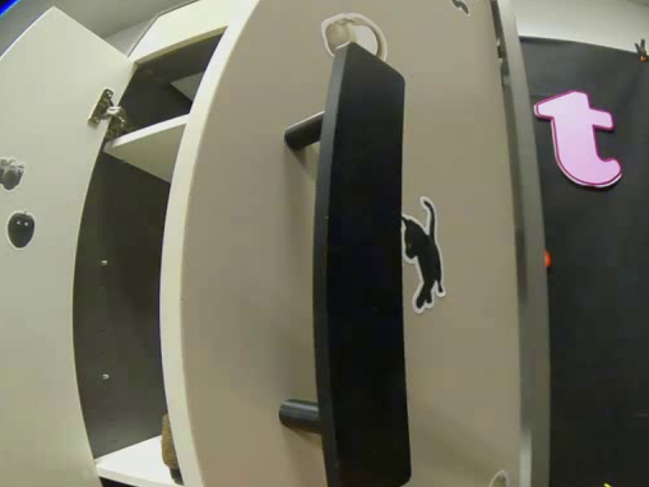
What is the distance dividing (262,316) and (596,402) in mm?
818

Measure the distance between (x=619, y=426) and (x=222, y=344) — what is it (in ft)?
2.85

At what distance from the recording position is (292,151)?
6.01 inches

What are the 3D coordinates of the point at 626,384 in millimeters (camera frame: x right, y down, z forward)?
(607, 311, 610)

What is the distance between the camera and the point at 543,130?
840 mm

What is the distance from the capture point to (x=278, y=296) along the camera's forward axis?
5.35 inches

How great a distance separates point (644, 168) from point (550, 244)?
341 millimetres

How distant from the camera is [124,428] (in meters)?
0.49

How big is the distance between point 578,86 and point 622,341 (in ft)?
2.46

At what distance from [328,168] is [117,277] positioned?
1.771 feet

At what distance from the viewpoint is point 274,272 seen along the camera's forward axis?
137 millimetres

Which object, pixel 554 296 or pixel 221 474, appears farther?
pixel 554 296

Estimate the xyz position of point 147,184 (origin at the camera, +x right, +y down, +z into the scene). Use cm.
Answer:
(-30.2, -12.3, 63.6)

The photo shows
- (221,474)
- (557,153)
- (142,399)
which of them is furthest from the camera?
(557,153)

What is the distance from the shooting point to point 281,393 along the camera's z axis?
0.13 meters

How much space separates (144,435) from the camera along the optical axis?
52.4 cm

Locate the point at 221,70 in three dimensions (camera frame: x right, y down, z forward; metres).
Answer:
(-0.042, -0.071, 0.133)

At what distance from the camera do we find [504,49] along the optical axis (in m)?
0.36

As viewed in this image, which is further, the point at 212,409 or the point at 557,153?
the point at 557,153

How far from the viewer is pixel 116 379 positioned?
0.50m

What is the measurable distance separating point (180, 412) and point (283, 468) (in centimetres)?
4.3

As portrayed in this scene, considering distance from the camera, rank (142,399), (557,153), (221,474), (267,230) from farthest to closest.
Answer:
(557,153) > (142,399) > (267,230) > (221,474)
